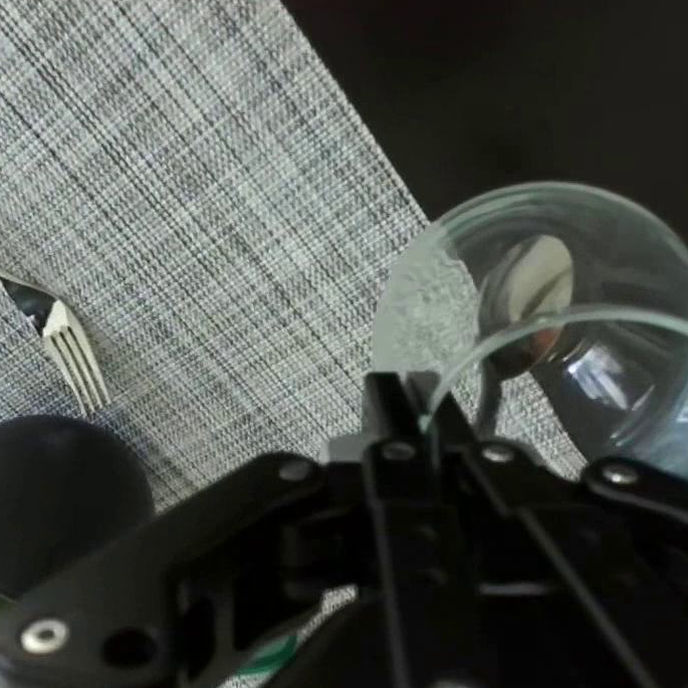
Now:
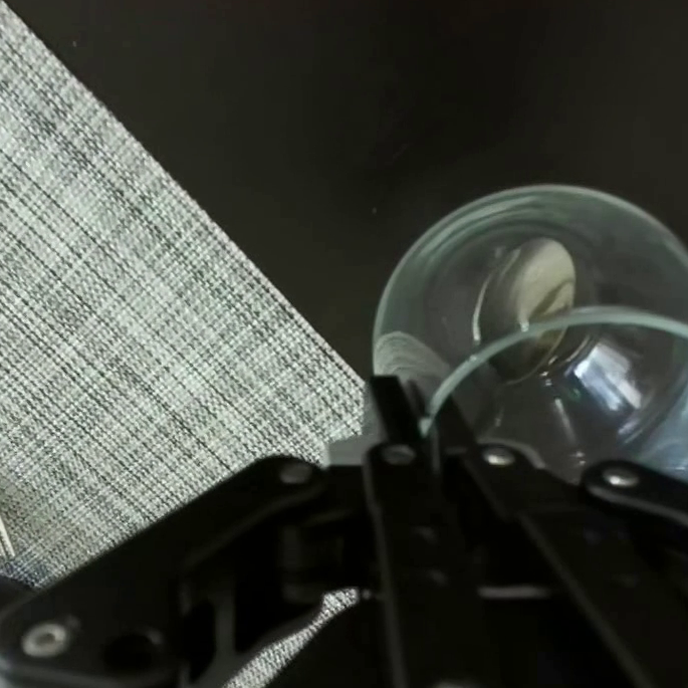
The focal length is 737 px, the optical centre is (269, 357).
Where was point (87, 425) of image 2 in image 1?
[191, 288]
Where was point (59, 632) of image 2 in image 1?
on the gripper
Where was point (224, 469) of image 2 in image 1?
[315, 341]
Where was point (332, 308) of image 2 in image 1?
[448, 198]
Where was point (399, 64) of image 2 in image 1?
out of view
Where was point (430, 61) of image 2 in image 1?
out of view
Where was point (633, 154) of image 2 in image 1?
out of view
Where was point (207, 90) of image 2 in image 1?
out of view
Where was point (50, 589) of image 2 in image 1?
on the gripper
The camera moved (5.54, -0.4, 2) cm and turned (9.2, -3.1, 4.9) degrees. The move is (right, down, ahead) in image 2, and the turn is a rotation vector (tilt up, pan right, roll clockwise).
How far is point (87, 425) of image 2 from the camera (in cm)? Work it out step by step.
Match in image 1: (191, 288)
Lens distortion: small
With the camera's turn undone = (191, 288) rotated by (-9.2, 3.1, -4.9) degrees = (231, 412)
Shift in x = 231 − 87 = 144 px
Pixels from centre = 231 − 269 = -38 px
Depth = (focal length × move right − pixels from centre × move ahead) / shift = (737 × 5.54 − (-38) × 2) / 144 = (4082.98 − (-76)) / 144 = 4158.98 / 144 = 28.9 cm
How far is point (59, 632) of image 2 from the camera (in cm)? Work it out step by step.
Match in image 1: it moves with the camera, so can't triangulate
Estimated depth ≈ 8.7 cm
